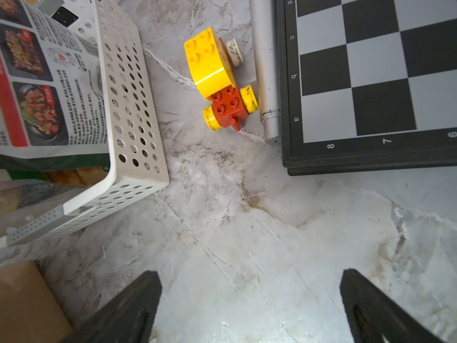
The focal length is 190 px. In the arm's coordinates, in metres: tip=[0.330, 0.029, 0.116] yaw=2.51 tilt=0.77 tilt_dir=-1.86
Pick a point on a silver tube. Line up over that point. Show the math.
Silver tube: pixel (265, 72)
Going straight down, the gripper lands at: (284, 251)
Error right in the picture ≈ -0.007 m
Error up in the picture ≈ 0.164 m
Picture right, in the arm's axes = (cos(yaw), sin(yaw)) = (cos(2.51), sin(2.51)) = (-0.807, 0.590)
Picture up, in the arm's axes = (-sin(yaw), cos(yaw)) = (-0.590, -0.807)
Move = error right × picture right + error up × picture up = -0.007 × (-0.807, 0.590) + 0.164 × (-0.590, -0.807) = (-0.091, -0.136) m
New position = tip + move = (0.330, 0.029) + (-0.091, -0.136) = (0.239, -0.107) m
Length of the move = √((-0.091)² + (-0.136)²) = 0.164 m
Lined up before moving (within 0.02 m)? 0.164 ≥ 0.02, so no
